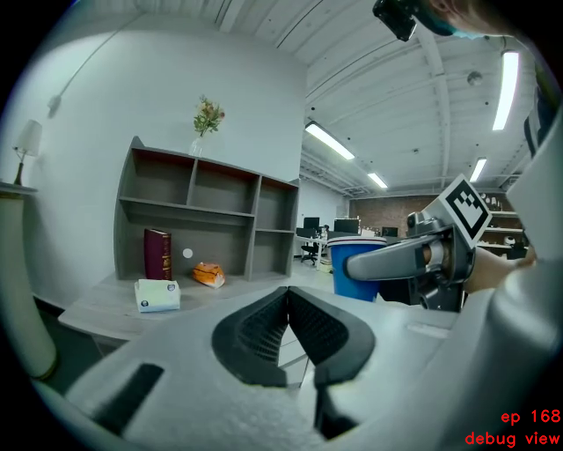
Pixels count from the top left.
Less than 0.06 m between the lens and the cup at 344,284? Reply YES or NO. NO
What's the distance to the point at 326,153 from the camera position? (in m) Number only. 2.904
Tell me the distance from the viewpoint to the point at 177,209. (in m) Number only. 0.539
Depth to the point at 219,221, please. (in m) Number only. 0.663
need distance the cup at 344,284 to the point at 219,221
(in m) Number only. 0.671
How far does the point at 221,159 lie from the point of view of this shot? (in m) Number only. 0.646
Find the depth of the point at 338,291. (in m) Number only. 0.147
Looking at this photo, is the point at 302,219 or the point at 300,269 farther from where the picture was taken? point at 302,219
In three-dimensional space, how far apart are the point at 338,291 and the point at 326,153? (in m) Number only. 3.437
